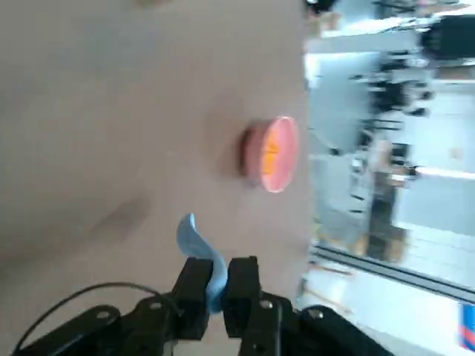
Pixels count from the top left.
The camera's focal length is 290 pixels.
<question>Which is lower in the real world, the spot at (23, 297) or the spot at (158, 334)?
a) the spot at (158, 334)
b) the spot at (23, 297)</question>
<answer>b)</answer>
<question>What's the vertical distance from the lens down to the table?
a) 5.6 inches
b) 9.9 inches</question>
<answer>b)</answer>
